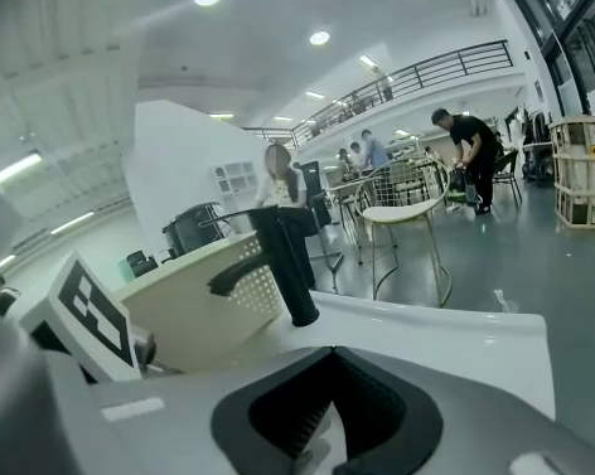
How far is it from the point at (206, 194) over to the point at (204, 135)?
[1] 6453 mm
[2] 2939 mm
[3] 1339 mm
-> [3] 1339 mm
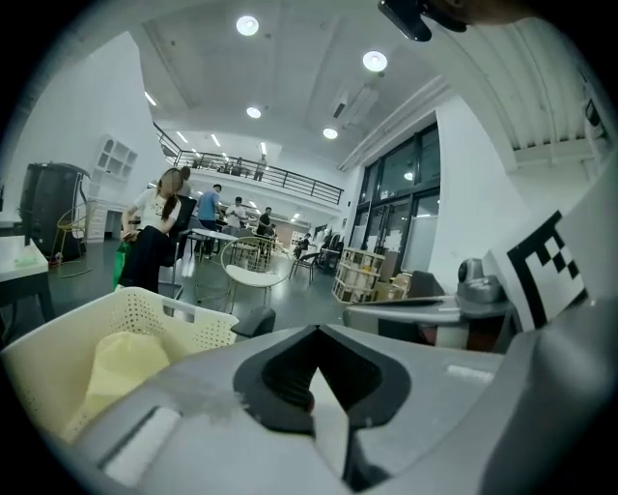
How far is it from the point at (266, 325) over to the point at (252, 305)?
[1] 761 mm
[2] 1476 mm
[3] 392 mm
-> [2] 1476 mm
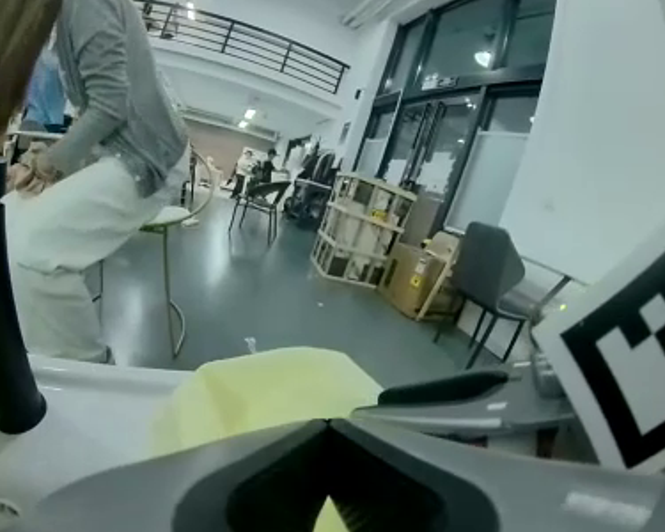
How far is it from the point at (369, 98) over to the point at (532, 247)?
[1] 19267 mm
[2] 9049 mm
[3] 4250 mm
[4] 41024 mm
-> [3] 4250 mm
